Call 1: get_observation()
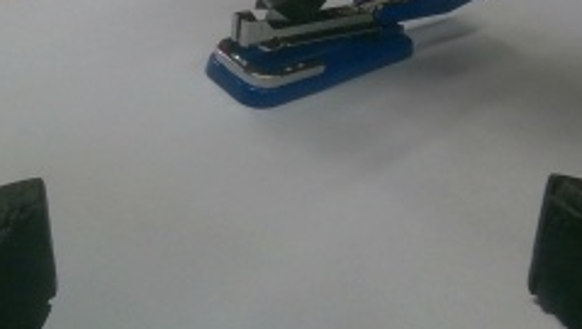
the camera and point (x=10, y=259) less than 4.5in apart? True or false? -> True.
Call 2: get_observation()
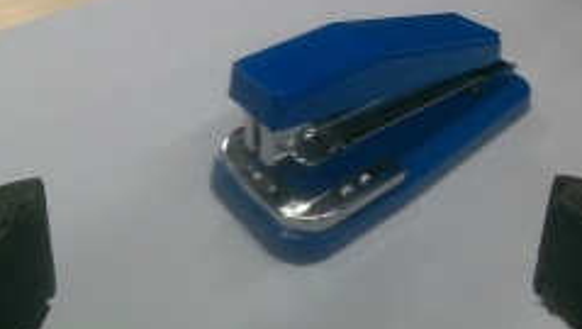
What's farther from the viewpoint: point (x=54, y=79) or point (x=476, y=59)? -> Point (x=54, y=79).
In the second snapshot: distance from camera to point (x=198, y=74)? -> 9.7in.
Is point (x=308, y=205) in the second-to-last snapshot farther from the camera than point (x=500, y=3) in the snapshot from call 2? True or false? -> False.
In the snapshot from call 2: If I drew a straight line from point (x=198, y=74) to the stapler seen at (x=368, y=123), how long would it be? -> 3.8in.
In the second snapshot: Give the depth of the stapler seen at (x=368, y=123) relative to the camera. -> 7.2in.
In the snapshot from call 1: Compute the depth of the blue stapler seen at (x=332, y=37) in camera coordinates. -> 12.3in.
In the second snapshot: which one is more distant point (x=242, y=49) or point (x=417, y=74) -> Point (x=242, y=49).
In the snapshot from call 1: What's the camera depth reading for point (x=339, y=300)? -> 7.6in.
